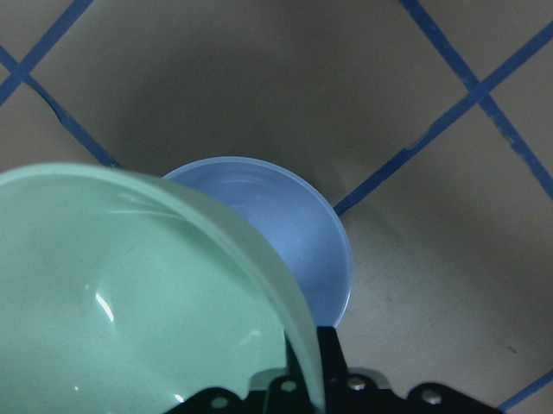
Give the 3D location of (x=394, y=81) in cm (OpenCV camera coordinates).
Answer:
(8.4, -9.3, 29.1)

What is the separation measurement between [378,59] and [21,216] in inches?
9.54

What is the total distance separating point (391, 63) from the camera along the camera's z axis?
28.8 centimetres

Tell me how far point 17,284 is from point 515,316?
0.356m

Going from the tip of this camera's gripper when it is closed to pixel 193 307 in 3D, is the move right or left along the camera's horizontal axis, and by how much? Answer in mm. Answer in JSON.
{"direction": "left", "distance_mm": 51}

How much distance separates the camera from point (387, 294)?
0.333 meters

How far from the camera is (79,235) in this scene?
0.173 m

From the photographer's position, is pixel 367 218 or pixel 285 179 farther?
pixel 367 218

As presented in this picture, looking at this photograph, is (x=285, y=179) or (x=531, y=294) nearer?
(x=285, y=179)

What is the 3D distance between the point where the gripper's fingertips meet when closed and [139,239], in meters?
0.086

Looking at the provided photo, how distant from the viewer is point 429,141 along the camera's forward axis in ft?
0.988

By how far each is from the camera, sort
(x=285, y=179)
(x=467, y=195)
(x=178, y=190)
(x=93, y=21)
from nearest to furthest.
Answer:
(x=178, y=190) → (x=285, y=179) → (x=93, y=21) → (x=467, y=195)

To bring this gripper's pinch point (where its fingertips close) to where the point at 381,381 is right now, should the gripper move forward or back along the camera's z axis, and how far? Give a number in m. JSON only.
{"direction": "back", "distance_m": 0.043}

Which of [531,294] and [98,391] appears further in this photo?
[531,294]

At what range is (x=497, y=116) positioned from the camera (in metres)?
0.296

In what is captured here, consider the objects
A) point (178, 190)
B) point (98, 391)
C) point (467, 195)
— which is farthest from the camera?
point (467, 195)

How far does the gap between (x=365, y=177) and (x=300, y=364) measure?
20.6 cm

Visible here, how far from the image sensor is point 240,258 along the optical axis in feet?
0.469

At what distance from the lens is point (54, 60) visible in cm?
29.2

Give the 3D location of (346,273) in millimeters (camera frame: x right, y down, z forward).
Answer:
(43, 41, 253)

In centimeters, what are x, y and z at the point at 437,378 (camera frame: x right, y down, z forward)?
(13.9, 14.9, 35.1)

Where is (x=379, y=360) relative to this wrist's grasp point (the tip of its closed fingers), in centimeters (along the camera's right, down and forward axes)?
(7.5, 7.4, 18.8)

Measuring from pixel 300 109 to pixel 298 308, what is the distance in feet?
0.611

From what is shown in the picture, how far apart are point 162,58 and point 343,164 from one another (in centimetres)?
15.4

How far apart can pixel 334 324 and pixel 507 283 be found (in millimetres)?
167

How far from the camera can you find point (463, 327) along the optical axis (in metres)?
0.339

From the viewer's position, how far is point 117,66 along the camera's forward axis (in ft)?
0.958
